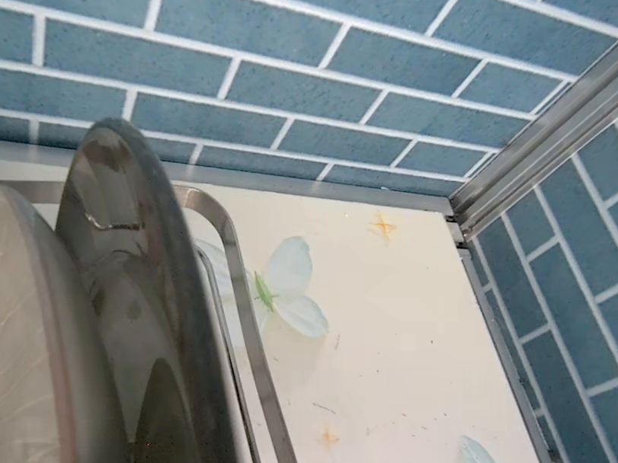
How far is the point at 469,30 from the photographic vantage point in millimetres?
399

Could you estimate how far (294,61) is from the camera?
375mm

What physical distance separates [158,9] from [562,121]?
35.7 cm

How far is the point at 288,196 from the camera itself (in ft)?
1.440

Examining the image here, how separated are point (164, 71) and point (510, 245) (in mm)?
376

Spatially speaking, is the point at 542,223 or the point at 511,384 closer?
the point at 511,384

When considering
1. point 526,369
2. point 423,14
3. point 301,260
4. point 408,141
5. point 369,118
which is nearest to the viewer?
point 423,14

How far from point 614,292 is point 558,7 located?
216 mm

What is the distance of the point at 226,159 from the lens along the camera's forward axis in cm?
43.9

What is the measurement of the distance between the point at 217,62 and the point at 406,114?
17.2 centimetres

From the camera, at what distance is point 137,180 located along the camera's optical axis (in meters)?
0.101

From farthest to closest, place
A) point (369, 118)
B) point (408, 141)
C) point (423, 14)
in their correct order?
point (408, 141) > point (369, 118) > point (423, 14)

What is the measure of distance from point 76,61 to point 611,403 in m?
0.477

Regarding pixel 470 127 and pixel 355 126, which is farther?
pixel 470 127

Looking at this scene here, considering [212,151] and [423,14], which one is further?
[212,151]

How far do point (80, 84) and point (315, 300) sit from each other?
22.0 centimetres

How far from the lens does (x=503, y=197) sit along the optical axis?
547mm

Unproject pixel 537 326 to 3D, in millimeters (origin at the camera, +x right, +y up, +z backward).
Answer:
(210, -87, -518)

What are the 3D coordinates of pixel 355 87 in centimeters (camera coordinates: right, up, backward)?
(3.2, 9.9, -41.1)

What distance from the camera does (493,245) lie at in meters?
0.570

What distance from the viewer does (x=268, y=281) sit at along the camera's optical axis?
1.248 feet

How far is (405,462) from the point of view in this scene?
0.354 meters

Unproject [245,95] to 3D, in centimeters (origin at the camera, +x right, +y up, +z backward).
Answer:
(-4.9, 9.2, -38.8)
